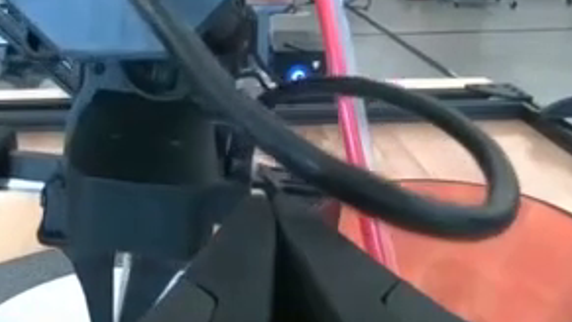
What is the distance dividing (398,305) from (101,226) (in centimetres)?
15.7

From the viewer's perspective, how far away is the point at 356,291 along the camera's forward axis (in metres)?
0.075

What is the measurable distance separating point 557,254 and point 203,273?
176 mm

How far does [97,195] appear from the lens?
21.0 centimetres

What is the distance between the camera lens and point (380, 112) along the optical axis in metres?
0.701

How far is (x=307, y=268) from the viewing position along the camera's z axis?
81 millimetres

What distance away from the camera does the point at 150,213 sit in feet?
0.692

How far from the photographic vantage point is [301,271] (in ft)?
0.274

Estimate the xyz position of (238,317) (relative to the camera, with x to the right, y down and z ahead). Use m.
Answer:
(-0.005, 0.016, 0.067)

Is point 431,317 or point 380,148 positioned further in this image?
point 380,148

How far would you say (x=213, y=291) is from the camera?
0.072 metres

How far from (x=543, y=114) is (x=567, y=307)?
0.485m

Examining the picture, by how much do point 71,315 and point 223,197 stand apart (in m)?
0.179

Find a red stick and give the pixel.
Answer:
(341, 65)

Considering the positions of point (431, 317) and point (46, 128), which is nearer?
point (431, 317)

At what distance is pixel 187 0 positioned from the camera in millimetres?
194

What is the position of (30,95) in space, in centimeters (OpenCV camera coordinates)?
(-30.5, -7.8, 73.1)
